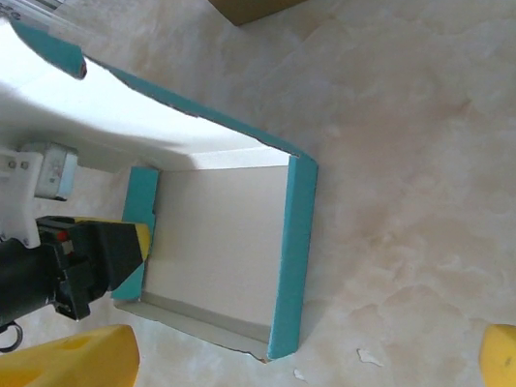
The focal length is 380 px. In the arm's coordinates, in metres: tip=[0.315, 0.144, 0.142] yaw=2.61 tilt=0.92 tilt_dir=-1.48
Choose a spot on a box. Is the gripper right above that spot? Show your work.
Box: at (219, 246)
Spot straight below the gripper: (464, 319)
Offset right in the picture: about -0.188 m
Offset up in the picture: about 0.053 m
Picture right, in the arm's axes = (cos(yaw), sin(yaw)) = (cos(2.61), sin(2.61)) = (-0.862, 0.507)
Picture up, in the arm's axes = (-sin(yaw), cos(yaw)) = (-0.507, -0.862)
Move = offset right * picture right + offset up * picture up = -0.188 * (-0.862, 0.507) + 0.053 * (-0.507, -0.862) = (0.135, -0.141) m
New position = tip + move = (0.315, 0.144) + (0.135, -0.141) = (0.450, 0.003) m
Distance to move = sqrt(0.135^2 + (-0.141)^2) = 0.195 m
Lined up (within 0.02 m)? 0.195 >= 0.02, so no
